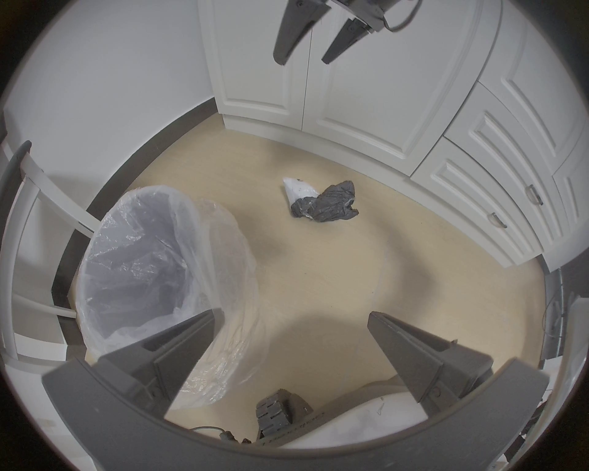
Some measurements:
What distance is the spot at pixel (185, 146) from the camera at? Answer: Depth: 57.5 cm.
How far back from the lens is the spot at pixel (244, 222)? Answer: It's about 42.9 cm away.
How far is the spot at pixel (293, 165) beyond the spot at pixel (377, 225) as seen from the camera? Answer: 8.3 cm more distance.
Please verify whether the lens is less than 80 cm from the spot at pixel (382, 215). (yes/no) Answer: Yes
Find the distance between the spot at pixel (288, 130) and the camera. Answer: The camera is 51.9 cm from the spot at pixel (288, 130).
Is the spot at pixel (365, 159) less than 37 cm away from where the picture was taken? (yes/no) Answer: No
